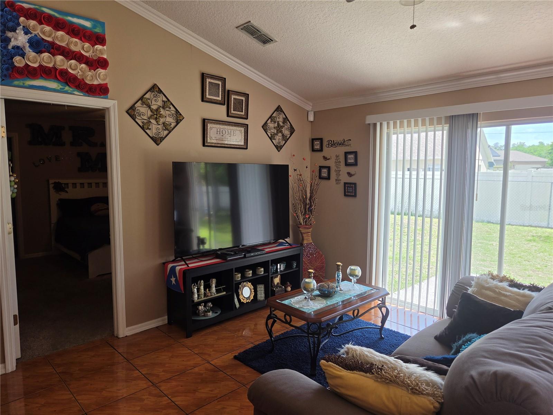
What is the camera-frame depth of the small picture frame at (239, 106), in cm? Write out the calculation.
Edge pixels: (237, 91), (237, 118)
Physical size across the line of sight ≈ 30.2 cm
Size in pixels = 118 - 91 = 27 px
Focal length ≈ 370 px
Distance = focal length * physical size / size in pixels = 370 * 30.2 / 27 = 413.9 cm
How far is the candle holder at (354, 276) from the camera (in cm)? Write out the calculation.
Edge pixels: (354, 265), (354, 290)
Physical size across the line of sight ≈ 21.7 cm
Size in pixels = 290 - 265 = 25 px
Distance = focal length * physical size / size in pixels = 370 * 21.7 / 25 = 321.2 cm
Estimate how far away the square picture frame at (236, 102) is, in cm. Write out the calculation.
Edge pixels: (238, 91), (238, 118)
Physical size across the line of sight ≈ 30.2 cm
Size in pixels = 118 - 91 = 27 px
Distance = focal length * physical size / size in pixels = 370 * 30.2 / 27 = 413.9 cm
